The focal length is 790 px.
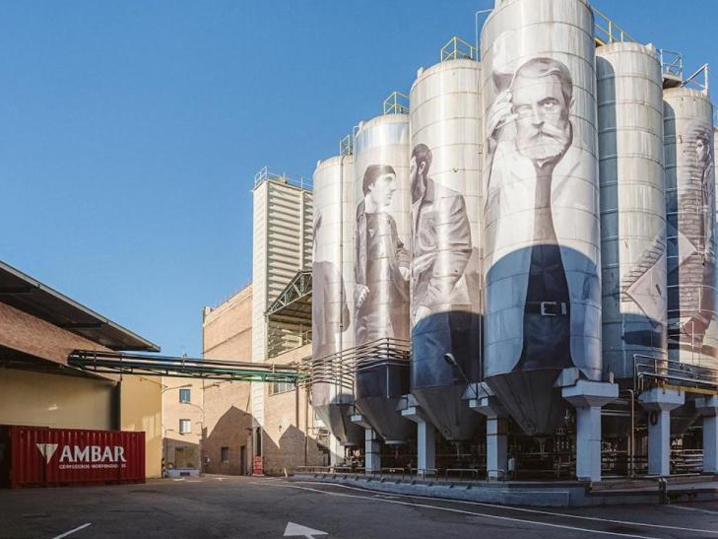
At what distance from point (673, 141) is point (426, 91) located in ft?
42.5

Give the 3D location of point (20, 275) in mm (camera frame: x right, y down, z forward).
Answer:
(-12873, 224, 30823)

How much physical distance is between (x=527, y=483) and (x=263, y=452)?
128 feet

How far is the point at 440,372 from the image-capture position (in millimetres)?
34974

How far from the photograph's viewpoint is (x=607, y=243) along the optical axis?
116 ft

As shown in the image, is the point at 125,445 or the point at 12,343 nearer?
the point at 12,343

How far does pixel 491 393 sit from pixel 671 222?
1431 centimetres

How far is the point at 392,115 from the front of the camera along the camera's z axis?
43.9 meters

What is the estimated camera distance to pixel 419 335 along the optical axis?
36.2 m

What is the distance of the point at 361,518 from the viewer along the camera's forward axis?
20.3 m

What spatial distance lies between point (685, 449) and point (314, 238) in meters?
24.3

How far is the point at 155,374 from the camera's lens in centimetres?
4881

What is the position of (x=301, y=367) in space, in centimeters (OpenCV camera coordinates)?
(-380, 652, 5333)

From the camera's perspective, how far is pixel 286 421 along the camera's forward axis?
60429 mm

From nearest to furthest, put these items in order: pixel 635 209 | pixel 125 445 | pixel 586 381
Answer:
pixel 586 381
pixel 635 209
pixel 125 445

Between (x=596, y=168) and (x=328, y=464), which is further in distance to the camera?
(x=328, y=464)

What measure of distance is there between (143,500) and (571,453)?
1751cm

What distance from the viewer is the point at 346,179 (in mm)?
48951

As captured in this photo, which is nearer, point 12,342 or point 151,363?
point 12,342

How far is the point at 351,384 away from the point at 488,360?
14188mm

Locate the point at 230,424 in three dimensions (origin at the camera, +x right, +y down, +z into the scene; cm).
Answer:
(-1143, 1385, 7168)

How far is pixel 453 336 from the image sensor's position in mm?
34976

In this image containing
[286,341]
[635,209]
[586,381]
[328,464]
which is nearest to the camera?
[586,381]
